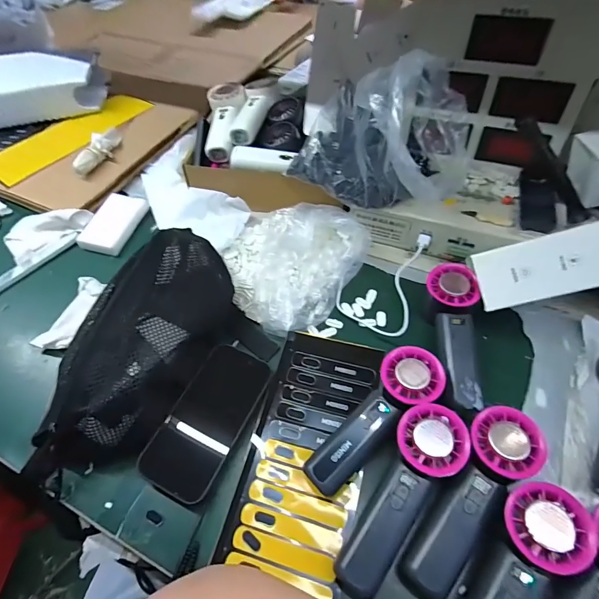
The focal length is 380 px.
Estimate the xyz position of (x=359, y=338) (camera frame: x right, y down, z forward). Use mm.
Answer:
(70, 45, 445)

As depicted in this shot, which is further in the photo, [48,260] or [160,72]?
[160,72]

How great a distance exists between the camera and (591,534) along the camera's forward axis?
0.904 feet

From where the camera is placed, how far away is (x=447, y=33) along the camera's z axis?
449mm

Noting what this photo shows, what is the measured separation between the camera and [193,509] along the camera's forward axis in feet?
1.148

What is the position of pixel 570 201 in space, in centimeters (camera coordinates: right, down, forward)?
(33.3, -12.1, 47.1)

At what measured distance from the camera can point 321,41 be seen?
0.593 metres

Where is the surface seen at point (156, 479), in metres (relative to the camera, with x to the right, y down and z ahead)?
(-0.133, 0.167, 0.351)

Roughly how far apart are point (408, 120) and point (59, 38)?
131.6cm

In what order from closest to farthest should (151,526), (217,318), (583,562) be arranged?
(583,562)
(151,526)
(217,318)

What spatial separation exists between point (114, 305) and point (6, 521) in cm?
83.6

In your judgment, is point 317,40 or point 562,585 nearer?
point 562,585

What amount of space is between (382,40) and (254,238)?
318mm

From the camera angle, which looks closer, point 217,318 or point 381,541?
point 381,541

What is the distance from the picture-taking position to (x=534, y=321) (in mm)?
440

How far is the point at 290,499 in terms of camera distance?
0.351 meters

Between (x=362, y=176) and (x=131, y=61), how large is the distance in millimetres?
710

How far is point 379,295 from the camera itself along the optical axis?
473mm

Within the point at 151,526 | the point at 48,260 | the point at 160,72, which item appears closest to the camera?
the point at 151,526

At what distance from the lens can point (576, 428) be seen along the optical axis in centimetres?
36.7

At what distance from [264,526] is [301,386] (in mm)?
134

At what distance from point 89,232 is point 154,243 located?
203 millimetres

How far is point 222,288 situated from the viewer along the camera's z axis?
0.447m
